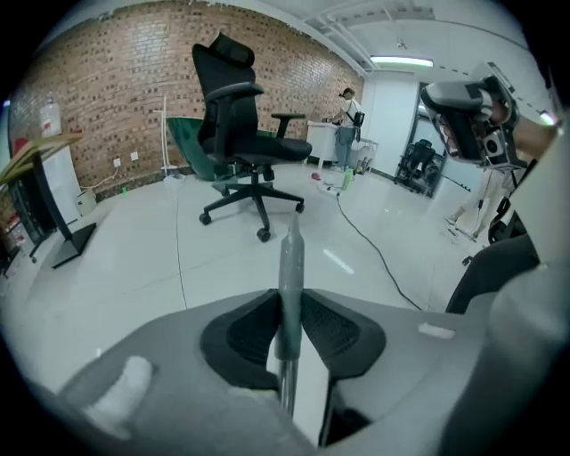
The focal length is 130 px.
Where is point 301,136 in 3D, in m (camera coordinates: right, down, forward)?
(0.239, -1.605, 2.196)

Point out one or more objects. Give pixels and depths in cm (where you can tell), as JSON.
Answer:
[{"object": "office chair", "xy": [240, 147], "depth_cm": 47.7}, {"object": "brick wall", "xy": [107, 107]}]

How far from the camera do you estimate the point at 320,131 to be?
2.00m

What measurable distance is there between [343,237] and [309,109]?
96.05 inches

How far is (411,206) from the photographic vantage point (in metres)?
1.44

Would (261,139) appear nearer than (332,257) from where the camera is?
Yes

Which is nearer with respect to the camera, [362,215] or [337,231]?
[337,231]

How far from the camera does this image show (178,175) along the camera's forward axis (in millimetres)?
1284

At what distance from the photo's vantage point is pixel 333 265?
22.95 inches

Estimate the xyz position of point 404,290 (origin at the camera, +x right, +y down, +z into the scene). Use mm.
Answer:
(541, 308, 473)

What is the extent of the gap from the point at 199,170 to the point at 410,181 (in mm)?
3830

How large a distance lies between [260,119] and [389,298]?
7.629 feet

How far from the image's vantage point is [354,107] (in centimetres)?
194.1

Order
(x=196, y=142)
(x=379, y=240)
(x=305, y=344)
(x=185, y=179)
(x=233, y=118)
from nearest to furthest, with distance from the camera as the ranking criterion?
1. (x=305, y=344)
2. (x=233, y=118)
3. (x=379, y=240)
4. (x=196, y=142)
5. (x=185, y=179)

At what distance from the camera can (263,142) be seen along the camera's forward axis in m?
0.44

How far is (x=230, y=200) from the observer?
0.75 metres

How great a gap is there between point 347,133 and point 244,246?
2510 mm

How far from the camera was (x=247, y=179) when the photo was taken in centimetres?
146.1
